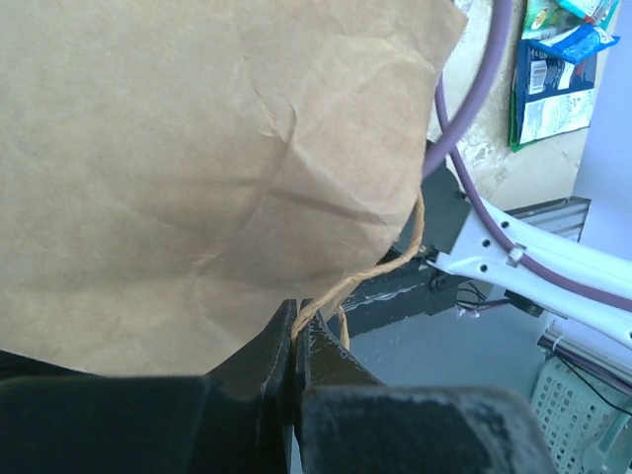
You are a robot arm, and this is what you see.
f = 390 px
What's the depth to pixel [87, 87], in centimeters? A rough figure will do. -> 13 cm
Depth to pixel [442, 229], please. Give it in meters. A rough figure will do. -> 0.25 m
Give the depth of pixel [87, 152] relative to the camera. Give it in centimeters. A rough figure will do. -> 14 cm
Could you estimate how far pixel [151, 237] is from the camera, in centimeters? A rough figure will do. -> 15 cm
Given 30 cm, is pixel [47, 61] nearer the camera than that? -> Yes
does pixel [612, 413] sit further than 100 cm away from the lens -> No
